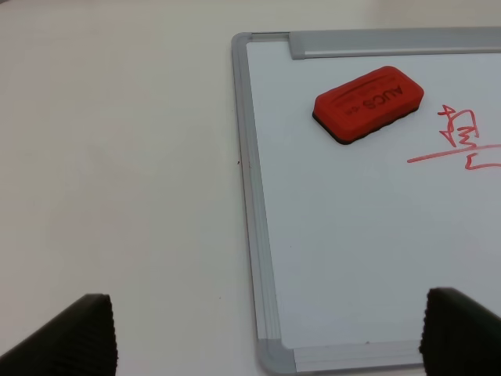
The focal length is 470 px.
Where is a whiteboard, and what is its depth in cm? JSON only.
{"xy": [329, 259], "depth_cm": 38.7}
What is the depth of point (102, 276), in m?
0.375
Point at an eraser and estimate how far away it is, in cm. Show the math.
Pixel: (368, 104)
Endpoints: (321, 126), (412, 80)
Span in pixels = √((412 - 321)² + (126 - 80)²) = 102 px
Actual span ≈ 11.0 cm
Distance from the camera = focal length · actual span / span in pixels = 470 · 11.0 / 102 = 50.7 cm
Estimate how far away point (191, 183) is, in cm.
43.5
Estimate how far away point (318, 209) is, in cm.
41.9
